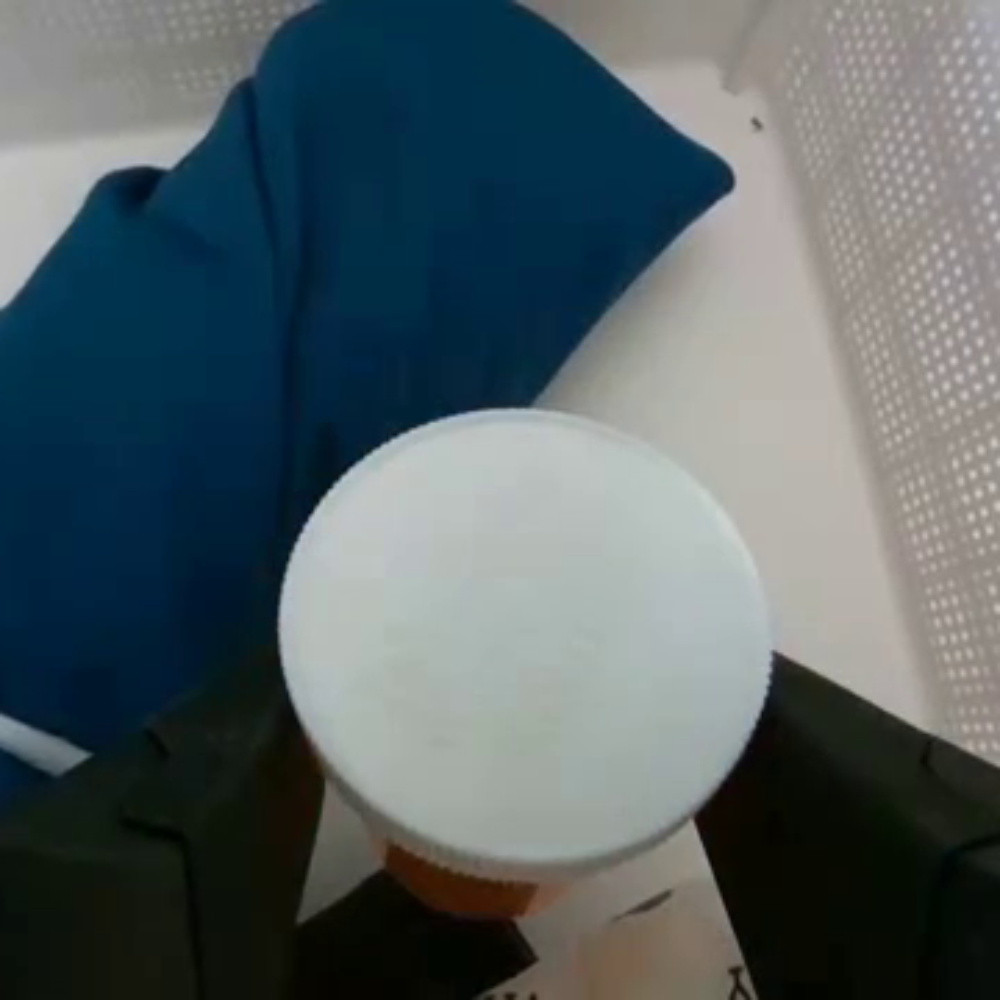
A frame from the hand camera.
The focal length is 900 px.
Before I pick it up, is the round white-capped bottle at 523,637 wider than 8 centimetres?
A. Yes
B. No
B. No

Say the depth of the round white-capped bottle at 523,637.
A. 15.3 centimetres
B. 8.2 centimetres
B. 8.2 centimetres

